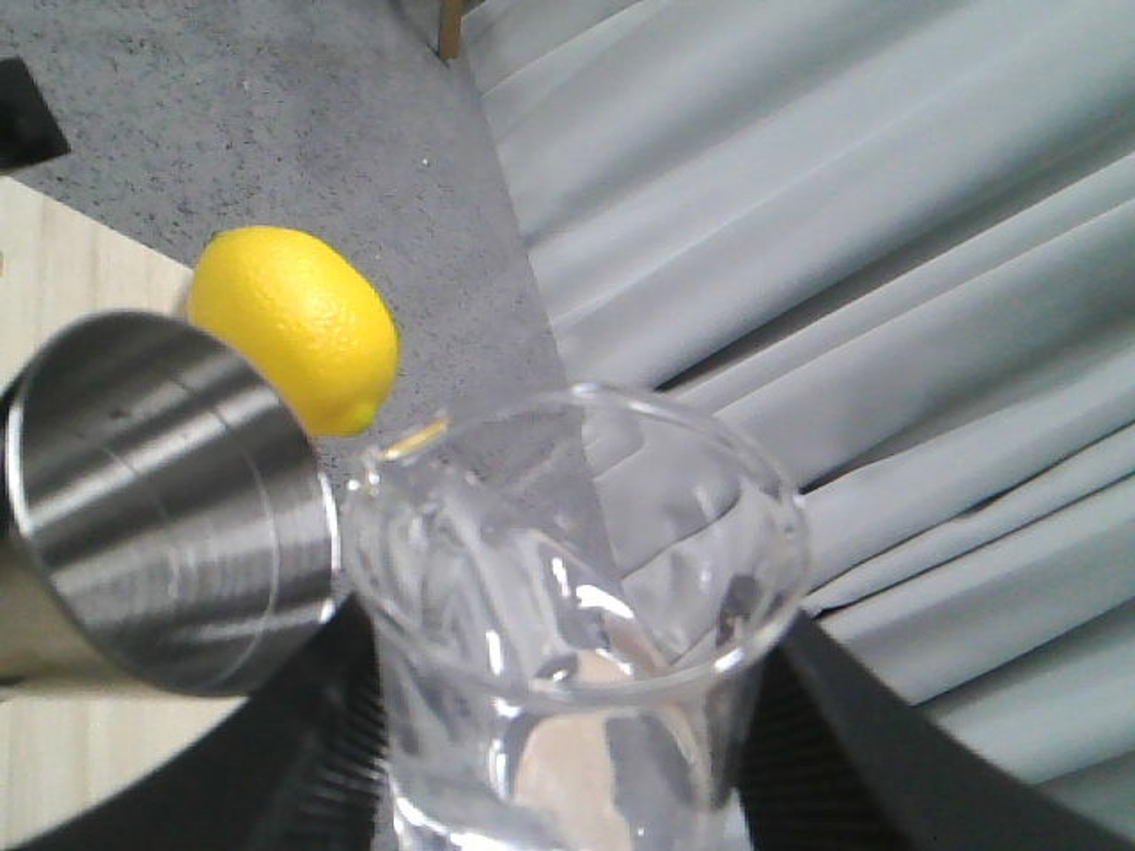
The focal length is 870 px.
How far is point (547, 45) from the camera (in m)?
0.823
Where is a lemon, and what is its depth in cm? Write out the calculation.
Position in the image: (273, 291)
Opposite edges: (213, 238), (383, 398)
Size in the image = √((383 − 213)² + (398 − 238)²) = 233 px
Physical size ≈ 8.3 cm
Distance from the camera = focal length × physical size / size in the image = 870 × 8.3 / 233 = 31.0 cm
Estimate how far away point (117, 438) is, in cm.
11.0
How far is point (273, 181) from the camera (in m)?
0.465
